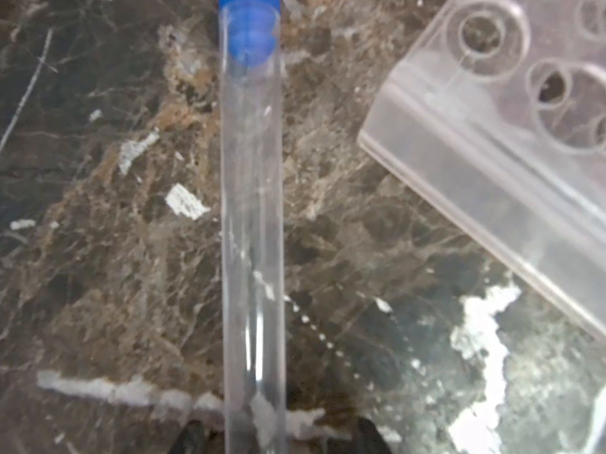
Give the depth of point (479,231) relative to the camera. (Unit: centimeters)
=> ~10.0 cm
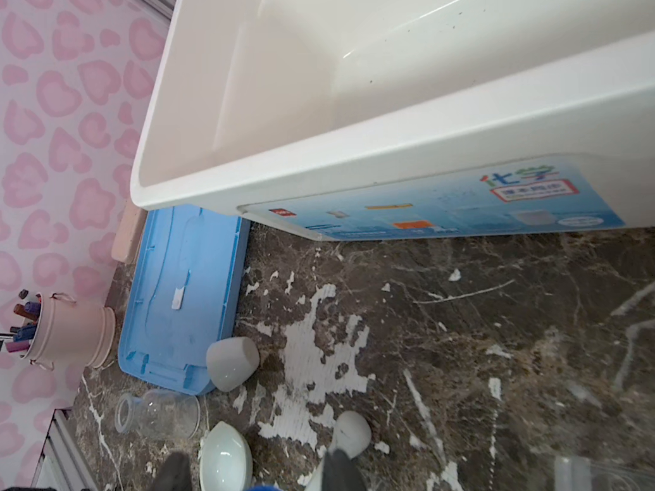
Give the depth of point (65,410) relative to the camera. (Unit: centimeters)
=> ~71.5 cm
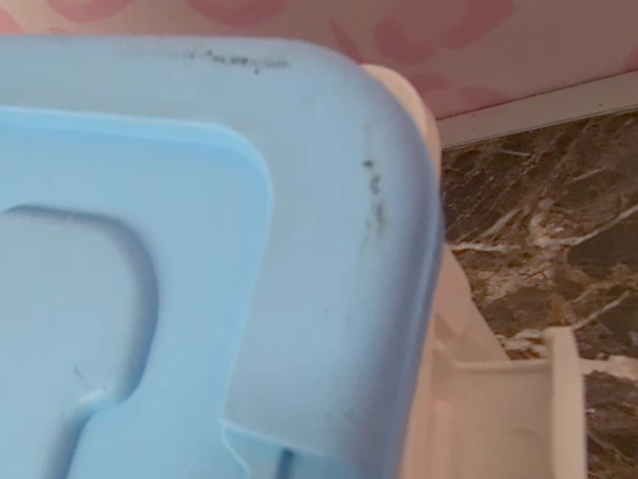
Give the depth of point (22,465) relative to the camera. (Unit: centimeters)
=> ~10.4 cm
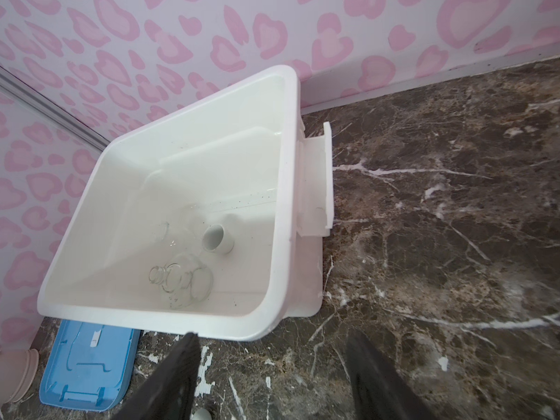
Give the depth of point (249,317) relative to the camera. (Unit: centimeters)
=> ~14.4 cm
